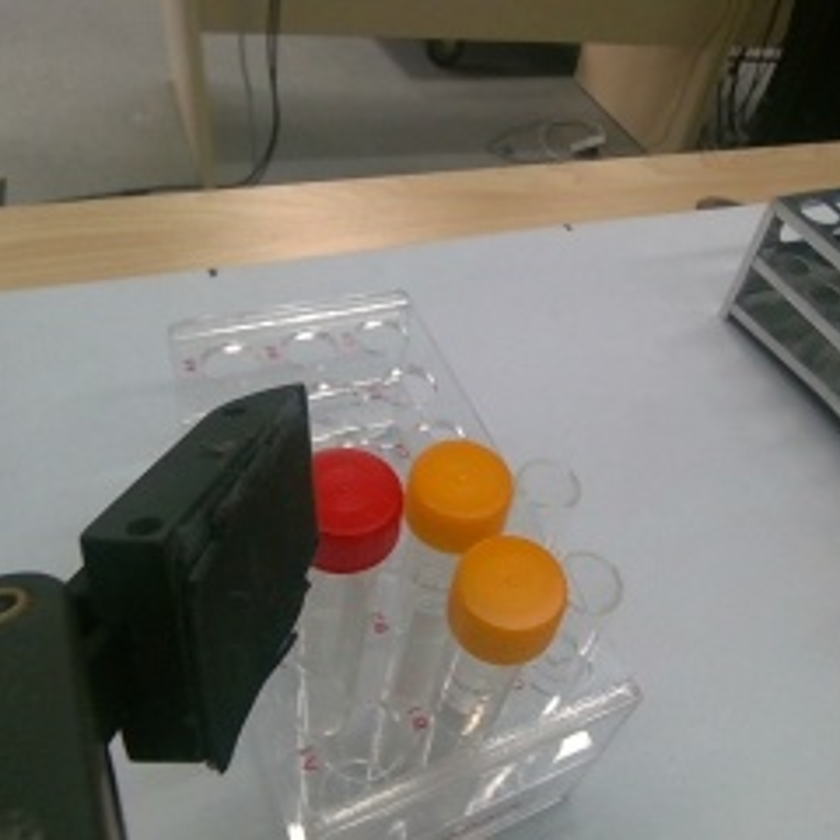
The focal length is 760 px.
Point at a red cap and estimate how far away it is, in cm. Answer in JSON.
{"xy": [358, 488], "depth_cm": 13.5}
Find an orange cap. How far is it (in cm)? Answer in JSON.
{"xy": [509, 589], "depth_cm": 13.3}
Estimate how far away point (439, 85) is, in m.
2.13
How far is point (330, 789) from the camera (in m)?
0.15
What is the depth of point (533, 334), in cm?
37.5
